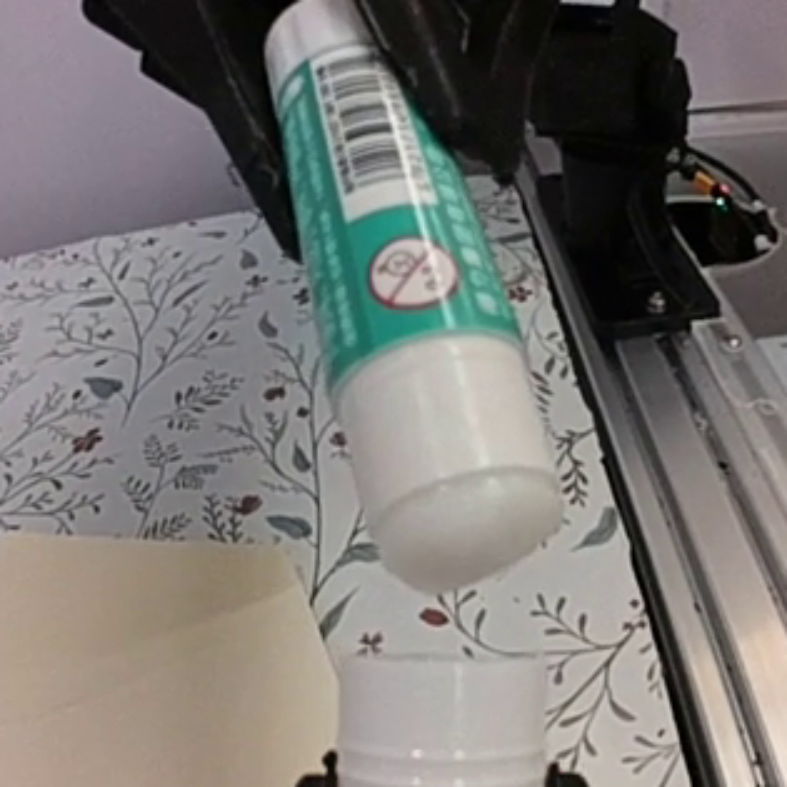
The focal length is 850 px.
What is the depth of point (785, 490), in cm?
33.1
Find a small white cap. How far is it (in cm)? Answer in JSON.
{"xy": [440, 738], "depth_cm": 7.9}
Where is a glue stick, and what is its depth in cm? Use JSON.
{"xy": [425, 363], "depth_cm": 8.5}
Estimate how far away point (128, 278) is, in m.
0.570
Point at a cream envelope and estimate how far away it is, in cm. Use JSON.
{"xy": [81, 738], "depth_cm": 27.5}
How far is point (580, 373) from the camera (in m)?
0.423
